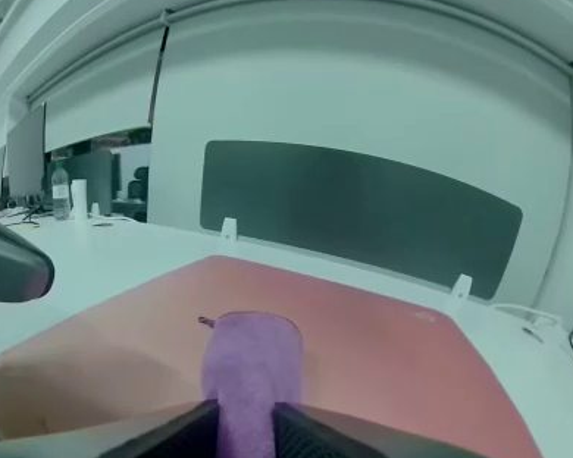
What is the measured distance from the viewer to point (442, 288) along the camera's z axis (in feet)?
1.555

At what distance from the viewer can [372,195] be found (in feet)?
1.619

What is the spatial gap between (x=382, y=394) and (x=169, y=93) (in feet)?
3.939

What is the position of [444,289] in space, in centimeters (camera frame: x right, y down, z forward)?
(38.2, 12.3, 47.3)

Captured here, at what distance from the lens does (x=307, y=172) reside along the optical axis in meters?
0.517

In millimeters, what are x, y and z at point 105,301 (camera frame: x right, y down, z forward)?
(-189, 66, 177)

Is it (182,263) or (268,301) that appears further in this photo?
(182,263)

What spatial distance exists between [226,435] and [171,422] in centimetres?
3.1

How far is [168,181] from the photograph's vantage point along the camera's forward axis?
918mm

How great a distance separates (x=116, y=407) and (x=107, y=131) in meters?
1.390

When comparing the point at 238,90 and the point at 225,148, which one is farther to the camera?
the point at 238,90

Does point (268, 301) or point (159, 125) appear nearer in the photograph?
point (268, 301)

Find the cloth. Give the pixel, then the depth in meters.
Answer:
(247, 392), 0.088 meters

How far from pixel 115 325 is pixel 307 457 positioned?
18.7cm

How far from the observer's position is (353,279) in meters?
0.422

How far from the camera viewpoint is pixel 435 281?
1.565ft

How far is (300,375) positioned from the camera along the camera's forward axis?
0.376 ft

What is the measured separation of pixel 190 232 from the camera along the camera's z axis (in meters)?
0.604
